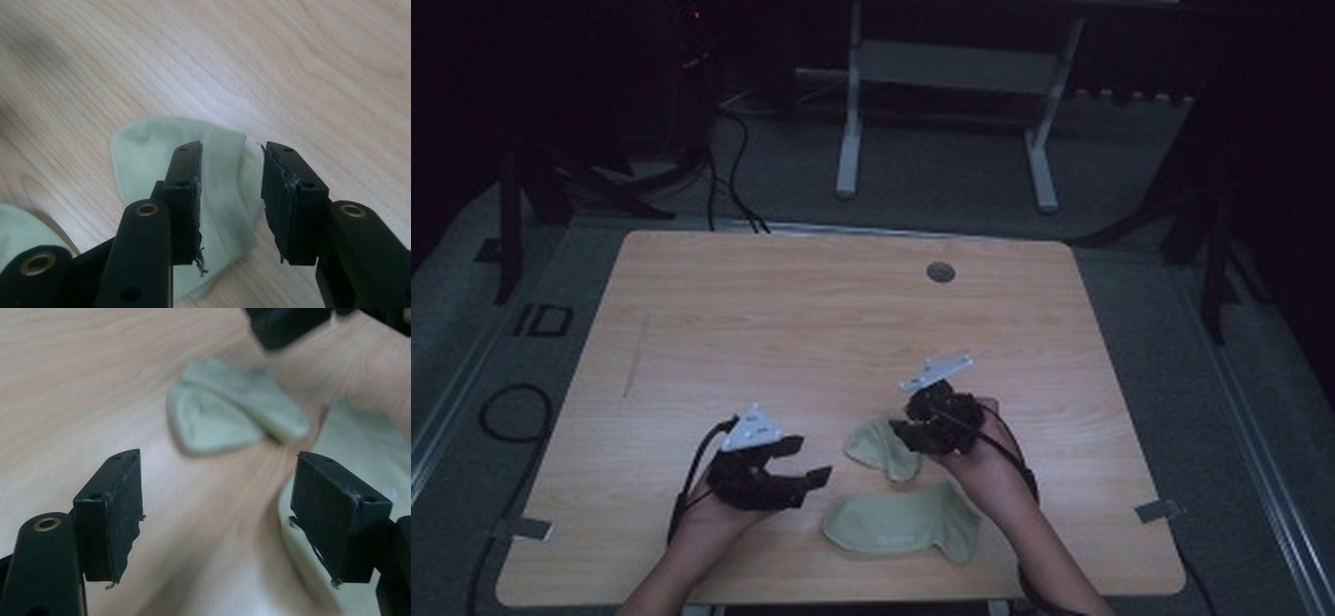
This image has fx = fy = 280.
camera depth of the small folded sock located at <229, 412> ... 20.9 centimeters
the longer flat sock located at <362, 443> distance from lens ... 22.0 centimeters
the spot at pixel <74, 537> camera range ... 6.2 centimeters
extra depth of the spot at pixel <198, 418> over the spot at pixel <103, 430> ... 2.8 centimeters
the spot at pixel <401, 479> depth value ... 19.9 centimeters
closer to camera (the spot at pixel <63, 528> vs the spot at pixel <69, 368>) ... the spot at pixel <63, 528>
